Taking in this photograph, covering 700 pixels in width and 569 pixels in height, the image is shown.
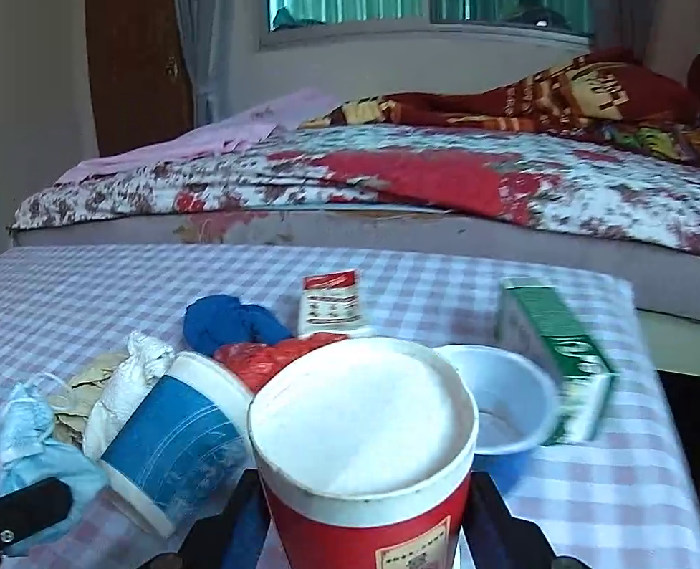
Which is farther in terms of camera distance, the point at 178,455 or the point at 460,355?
the point at 460,355

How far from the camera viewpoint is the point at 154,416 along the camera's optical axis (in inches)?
7.88

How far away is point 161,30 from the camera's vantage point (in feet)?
6.512

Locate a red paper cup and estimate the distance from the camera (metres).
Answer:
(365,486), 0.077 metres

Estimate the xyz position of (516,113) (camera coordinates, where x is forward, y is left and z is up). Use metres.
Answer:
(1.306, -0.533, 0.582)

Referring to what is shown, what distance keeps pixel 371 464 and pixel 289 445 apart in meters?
0.018

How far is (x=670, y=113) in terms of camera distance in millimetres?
968

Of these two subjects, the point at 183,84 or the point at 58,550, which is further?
the point at 183,84

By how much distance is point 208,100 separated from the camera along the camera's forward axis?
1994 mm

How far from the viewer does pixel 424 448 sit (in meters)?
0.084

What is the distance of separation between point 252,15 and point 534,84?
1.406 m

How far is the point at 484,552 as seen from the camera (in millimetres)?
82

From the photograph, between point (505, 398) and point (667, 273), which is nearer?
point (505, 398)

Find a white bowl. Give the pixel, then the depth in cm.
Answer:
(503, 402), 22.8 cm

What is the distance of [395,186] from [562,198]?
0.719 feet

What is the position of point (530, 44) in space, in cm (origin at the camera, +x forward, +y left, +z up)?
(161.3, -75.8, 108.6)

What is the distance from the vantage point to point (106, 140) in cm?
237.6

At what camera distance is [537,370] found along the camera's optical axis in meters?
0.215

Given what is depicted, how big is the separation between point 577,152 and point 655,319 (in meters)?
0.444
